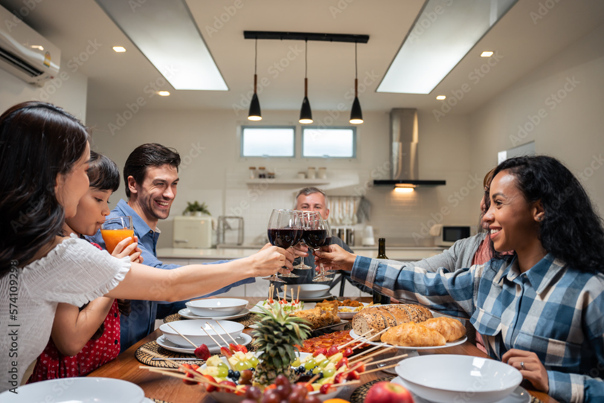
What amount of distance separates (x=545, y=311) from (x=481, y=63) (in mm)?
3674

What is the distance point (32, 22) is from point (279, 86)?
250 cm

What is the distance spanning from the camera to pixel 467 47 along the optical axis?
3.74 m

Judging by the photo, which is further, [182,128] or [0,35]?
[182,128]

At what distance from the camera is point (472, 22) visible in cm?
328

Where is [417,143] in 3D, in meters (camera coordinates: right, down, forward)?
(1.63, -0.82, 5.88)

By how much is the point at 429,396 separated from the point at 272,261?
0.71 metres

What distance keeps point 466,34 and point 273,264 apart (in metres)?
3.04

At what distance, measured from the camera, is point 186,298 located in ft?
3.96

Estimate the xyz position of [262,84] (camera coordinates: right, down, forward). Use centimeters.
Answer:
(-46, -137, 487)

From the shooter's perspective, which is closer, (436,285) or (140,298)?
(140,298)

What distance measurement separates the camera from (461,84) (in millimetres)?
4777

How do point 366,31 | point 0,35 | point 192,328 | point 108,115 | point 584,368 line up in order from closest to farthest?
point 584,368, point 192,328, point 0,35, point 366,31, point 108,115

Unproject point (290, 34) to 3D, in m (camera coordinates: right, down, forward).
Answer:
(-0.10, -1.45, 3.61)

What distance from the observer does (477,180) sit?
5941 mm

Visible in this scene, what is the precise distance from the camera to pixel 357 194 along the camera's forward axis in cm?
604

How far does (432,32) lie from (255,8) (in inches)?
59.1

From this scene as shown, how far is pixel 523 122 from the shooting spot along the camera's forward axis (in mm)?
4531

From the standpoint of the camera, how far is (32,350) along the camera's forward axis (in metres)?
1.00

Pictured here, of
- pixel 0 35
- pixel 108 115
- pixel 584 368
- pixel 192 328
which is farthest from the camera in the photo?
pixel 108 115

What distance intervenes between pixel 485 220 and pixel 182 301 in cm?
143

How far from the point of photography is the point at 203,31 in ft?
11.5

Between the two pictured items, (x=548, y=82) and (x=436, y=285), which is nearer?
(x=436, y=285)
